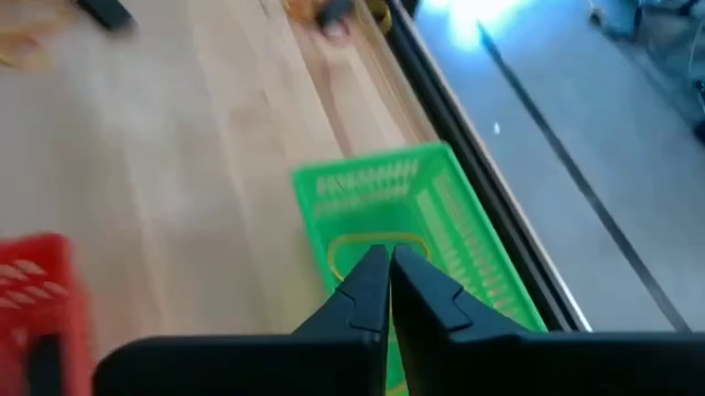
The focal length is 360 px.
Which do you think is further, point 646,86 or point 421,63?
point 646,86

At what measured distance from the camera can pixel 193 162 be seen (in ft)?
0.843

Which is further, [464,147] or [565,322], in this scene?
[464,147]

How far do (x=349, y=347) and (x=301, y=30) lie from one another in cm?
36.7

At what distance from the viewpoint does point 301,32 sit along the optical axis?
348mm

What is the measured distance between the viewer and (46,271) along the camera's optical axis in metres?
0.172

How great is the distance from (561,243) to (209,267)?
1534 mm

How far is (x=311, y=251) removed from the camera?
248mm

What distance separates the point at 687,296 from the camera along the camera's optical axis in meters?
1.487

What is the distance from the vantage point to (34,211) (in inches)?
8.48

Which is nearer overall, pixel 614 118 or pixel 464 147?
pixel 464 147

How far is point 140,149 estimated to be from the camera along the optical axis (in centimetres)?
25.1

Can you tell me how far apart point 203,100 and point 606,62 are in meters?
2.652

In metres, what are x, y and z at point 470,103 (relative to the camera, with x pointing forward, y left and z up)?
(1.714, -0.535, 0.452)

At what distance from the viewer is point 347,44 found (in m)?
0.357

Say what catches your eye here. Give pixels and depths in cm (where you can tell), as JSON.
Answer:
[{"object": "green basket", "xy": [463, 253], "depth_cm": 24.6}, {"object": "yellow rubber band", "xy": [376, 235]}]

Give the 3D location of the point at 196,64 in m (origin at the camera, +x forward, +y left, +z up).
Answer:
(0.298, 0.136, 0.112)

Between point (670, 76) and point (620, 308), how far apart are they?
186.7 centimetres
